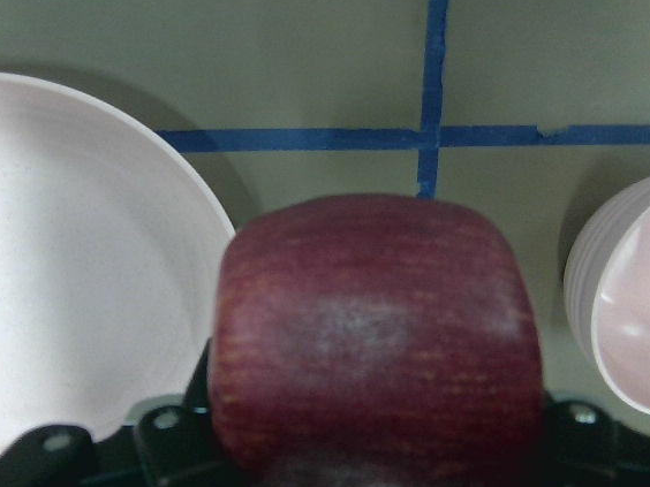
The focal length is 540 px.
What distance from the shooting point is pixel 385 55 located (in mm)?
238

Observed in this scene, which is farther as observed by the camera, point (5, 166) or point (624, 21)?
point (624, 21)

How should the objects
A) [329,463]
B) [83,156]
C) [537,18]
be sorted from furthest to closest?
[537,18] > [83,156] > [329,463]

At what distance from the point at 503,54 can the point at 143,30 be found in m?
0.16

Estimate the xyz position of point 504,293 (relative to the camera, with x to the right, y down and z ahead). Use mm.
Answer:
(37, 10, 112)

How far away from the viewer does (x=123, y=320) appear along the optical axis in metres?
0.25

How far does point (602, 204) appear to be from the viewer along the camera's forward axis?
0.28 m

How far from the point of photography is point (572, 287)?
253mm

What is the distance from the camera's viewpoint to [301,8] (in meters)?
0.23

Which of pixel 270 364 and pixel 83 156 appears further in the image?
pixel 83 156

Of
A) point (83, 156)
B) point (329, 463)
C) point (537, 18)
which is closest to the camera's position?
point (329, 463)

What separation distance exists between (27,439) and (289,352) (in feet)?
0.17

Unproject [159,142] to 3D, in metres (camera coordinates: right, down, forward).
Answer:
(-0.064, -0.039, 0.208)

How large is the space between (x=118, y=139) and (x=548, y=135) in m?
0.20

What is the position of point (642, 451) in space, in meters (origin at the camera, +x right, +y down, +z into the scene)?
(0.056, 0.037, 0.096)

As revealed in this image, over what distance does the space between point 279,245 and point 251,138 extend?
0.14 metres

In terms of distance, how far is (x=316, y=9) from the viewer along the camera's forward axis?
0.749ft

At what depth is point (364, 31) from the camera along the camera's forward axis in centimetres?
23.4

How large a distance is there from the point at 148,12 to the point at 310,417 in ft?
0.61

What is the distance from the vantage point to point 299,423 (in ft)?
0.34

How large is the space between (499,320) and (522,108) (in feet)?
0.58

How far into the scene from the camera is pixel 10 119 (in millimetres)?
213

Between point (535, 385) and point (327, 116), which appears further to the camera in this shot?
point (327, 116)
